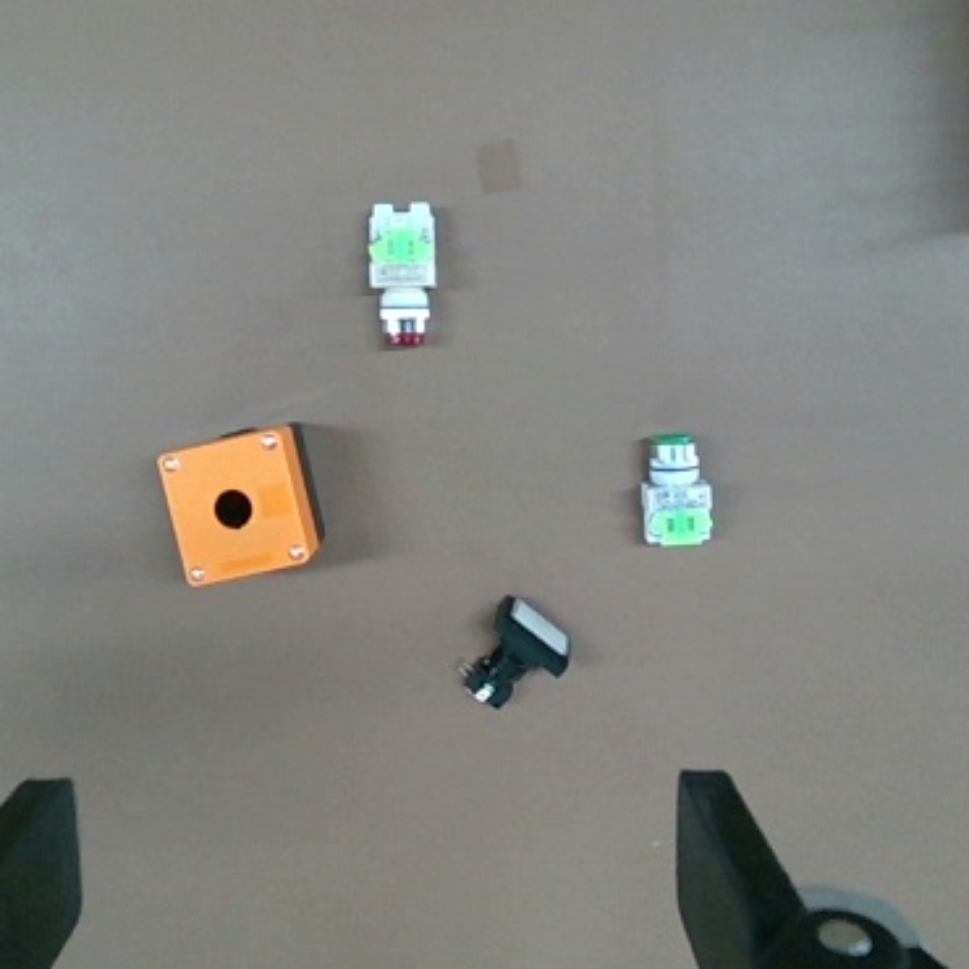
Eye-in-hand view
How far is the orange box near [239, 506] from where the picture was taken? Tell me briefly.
22.6 inches or so.
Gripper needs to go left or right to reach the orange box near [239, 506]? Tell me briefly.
Should be left.
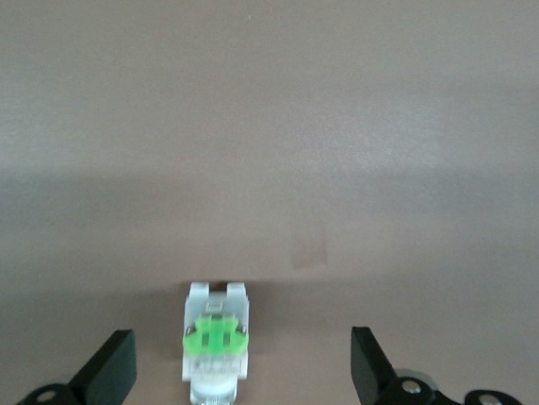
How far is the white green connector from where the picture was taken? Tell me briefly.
8.1 inches or so.
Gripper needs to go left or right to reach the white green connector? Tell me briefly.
Should be left.
